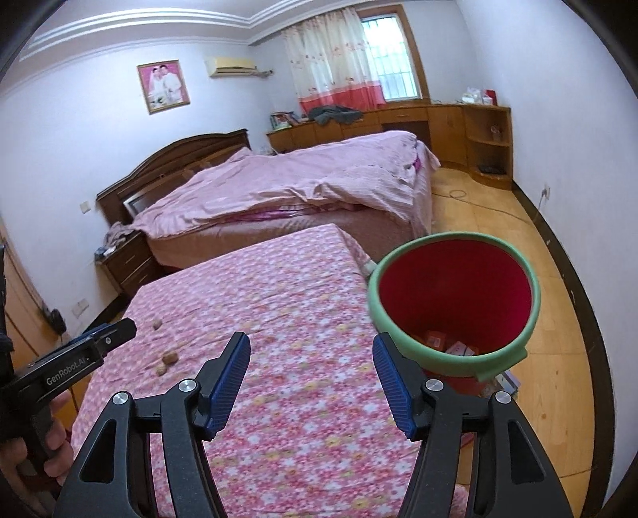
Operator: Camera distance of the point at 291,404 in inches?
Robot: 9.1 in.
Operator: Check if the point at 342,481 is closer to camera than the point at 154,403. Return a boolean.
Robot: False
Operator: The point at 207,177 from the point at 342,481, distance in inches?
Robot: 95.6 in.
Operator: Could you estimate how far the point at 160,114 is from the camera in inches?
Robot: 70.0 in.
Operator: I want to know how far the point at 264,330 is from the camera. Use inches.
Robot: 13.2 in.
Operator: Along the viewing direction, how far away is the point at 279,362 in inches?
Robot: 11.1 in.
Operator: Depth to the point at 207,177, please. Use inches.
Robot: 81.3 in.
